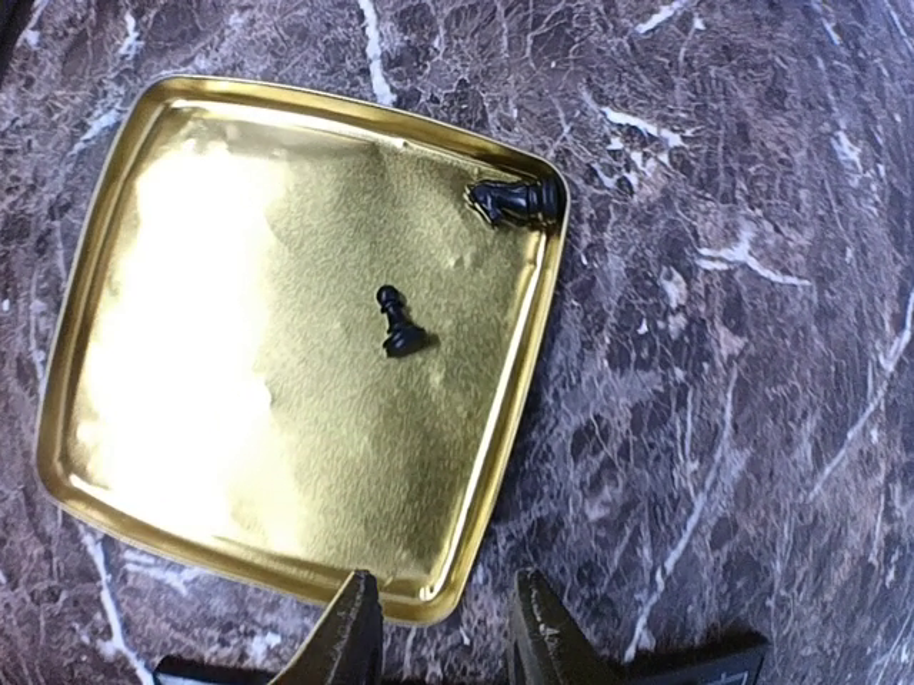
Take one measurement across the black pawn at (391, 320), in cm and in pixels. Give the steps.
Actual span ≈ 2.2 cm
Edge pixels: (377, 298), (412, 352)
Apparent span = √((412 - 377)² + (352 - 298)²) = 64 px
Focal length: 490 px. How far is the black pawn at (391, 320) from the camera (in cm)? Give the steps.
Depth = focal length · actual span / apparent span = 490 · 2.2 / 64 = 16.8 cm
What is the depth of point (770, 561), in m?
0.186
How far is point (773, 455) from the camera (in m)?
0.186
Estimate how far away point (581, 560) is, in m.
0.177
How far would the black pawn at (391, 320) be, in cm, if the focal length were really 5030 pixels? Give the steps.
Depth = focal length · actual span / apparent span = 5030 · 2.2 / 64 = 172.9 cm
